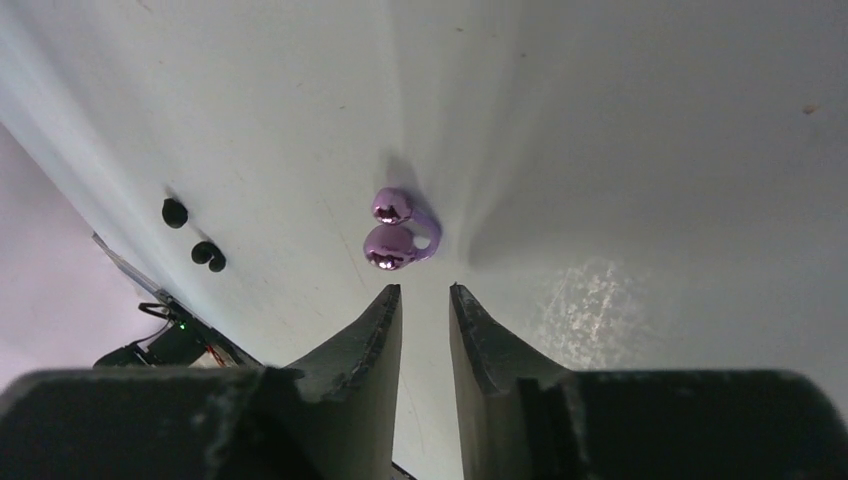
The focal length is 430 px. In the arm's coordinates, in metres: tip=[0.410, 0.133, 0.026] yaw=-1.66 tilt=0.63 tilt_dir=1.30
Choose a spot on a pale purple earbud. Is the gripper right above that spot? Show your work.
Pale purple earbud: pixel (390, 249)
Going straight down, the gripper lands at: (447, 267)
Error right in the image: about -0.015 m
Error up in the image: about 0.013 m
Image right, in the arm's axes = (cos(yaw), sin(yaw)) = (cos(-1.66), sin(-1.66)) = (-0.089, -0.996)
Image up, in the arm's axes = (-sin(yaw), cos(yaw)) = (0.996, -0.089)
Move = error right * image right + error up * image up = -0.015 * (-0.089, -0.996) + 0.013 * (0.996, -0.089) = (0.014, 0.014) m
Target = tip + move = (0.410, 0.133) + (0.014, 0.014) = (0.424, 0.147) m
Length of the move = sqrt(0.014^2 + 0.014^2) = 0.01980 m
Lined up (within 0.02 m)? 0.01980 < 0.02, so yes
